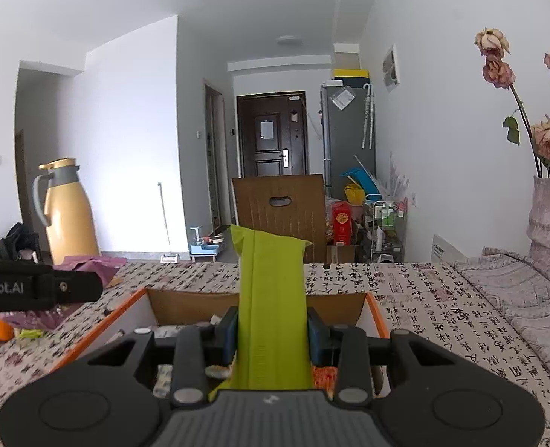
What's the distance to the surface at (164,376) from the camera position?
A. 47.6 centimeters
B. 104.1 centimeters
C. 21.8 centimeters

C.

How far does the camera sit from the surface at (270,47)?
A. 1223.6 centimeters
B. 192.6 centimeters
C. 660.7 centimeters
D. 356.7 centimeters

D.

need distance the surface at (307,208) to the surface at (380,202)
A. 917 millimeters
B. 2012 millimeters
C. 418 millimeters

A.

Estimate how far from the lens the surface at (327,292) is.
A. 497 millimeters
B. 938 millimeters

A.

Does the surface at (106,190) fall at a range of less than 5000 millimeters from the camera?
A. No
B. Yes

B.

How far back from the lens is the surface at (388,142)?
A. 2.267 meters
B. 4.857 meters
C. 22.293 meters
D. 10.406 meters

A.

